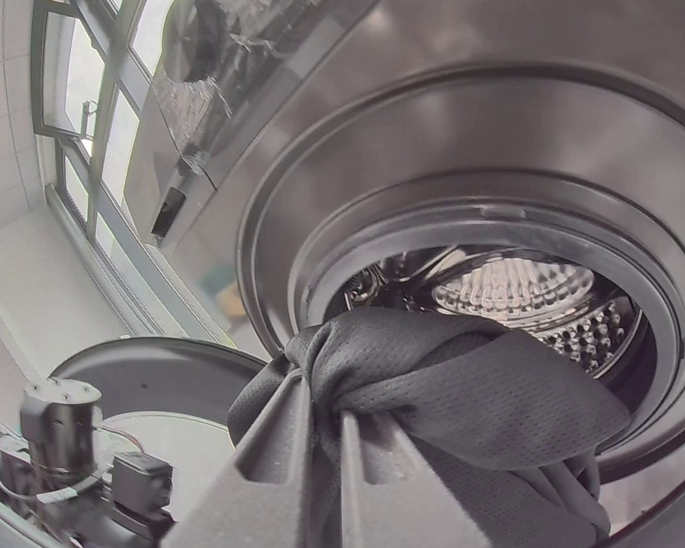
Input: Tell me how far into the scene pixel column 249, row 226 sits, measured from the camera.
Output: Looks like 22.9 centimetres.
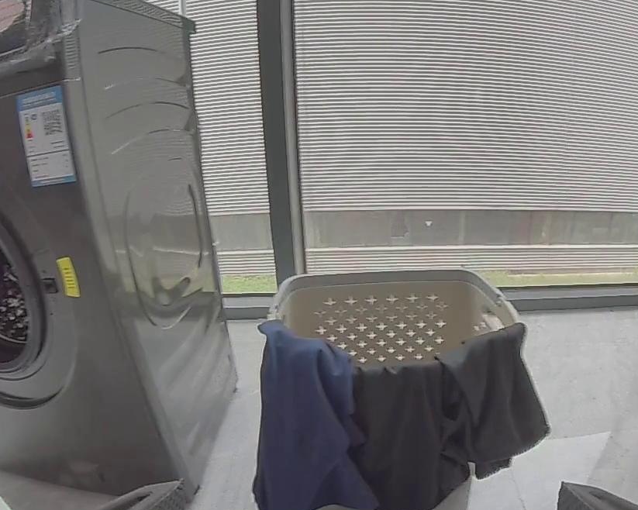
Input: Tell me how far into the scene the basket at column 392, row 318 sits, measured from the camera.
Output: Looks like 78.1 centimetres.
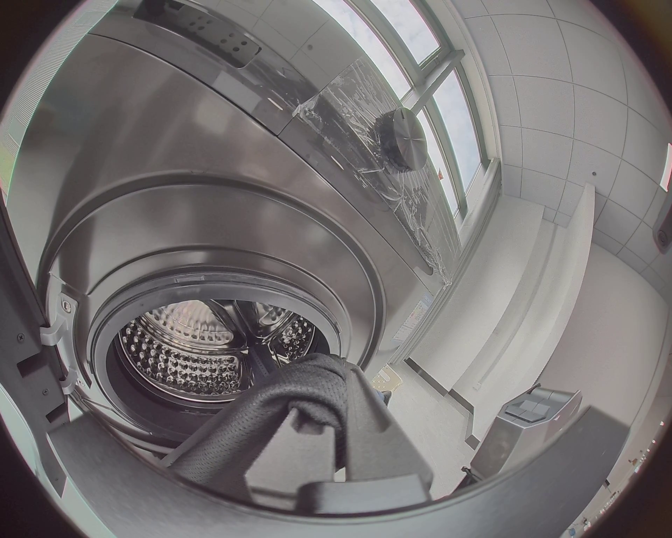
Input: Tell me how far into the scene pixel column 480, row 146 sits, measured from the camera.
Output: Looks like 146.0 centimetres.
